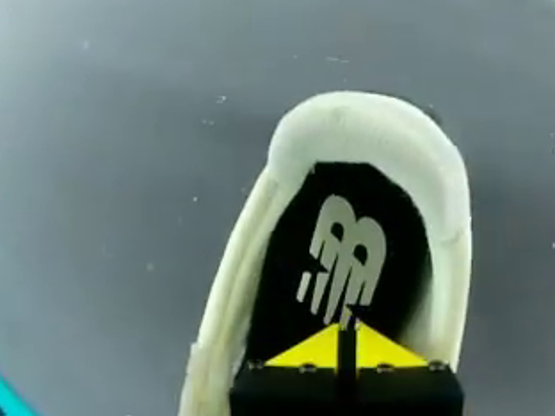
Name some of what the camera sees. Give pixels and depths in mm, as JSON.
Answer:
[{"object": "black insole", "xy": [344, 262], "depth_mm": 119}]

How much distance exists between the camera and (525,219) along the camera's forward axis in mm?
163

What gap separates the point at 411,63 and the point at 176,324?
198 mm

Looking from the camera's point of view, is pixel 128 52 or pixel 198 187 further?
pixel 128 52

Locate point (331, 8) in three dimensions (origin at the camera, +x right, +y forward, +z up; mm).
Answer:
(29, 201, 120)

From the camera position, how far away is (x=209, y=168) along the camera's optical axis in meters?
0.21

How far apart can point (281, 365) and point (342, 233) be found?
0.158 feet

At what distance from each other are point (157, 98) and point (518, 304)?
0.792 ft

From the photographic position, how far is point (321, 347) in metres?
0.10

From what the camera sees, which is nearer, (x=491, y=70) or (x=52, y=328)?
(x=491, y=70)

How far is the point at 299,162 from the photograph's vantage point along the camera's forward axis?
101mm

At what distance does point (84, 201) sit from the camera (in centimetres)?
23.0

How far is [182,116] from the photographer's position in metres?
0.22

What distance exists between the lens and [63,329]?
227mm

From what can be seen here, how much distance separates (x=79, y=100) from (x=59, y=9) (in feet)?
0.40

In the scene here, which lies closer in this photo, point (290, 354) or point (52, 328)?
point (290, 354)

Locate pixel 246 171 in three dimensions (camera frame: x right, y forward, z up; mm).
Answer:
(-17, 202, 20)

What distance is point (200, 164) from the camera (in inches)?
8.26
